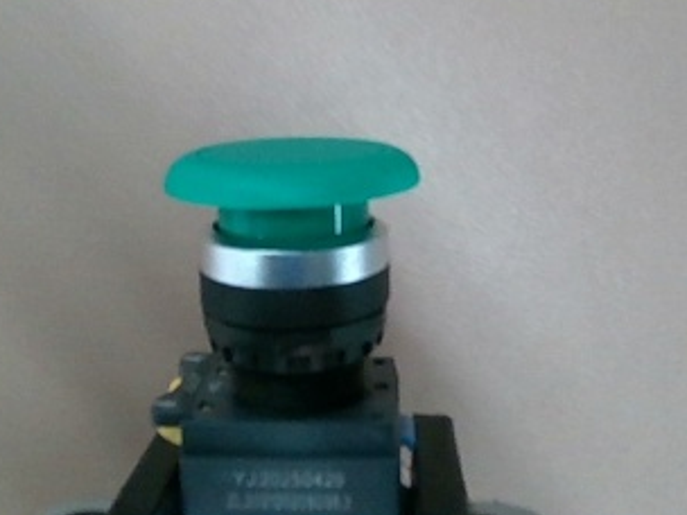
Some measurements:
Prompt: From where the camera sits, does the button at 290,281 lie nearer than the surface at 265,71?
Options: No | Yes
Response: Yes

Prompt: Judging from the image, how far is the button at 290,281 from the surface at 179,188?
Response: 22 millimeters.

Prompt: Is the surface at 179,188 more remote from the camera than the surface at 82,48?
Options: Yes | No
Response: No

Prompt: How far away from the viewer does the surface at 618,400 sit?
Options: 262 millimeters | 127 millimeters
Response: 262 millimeters

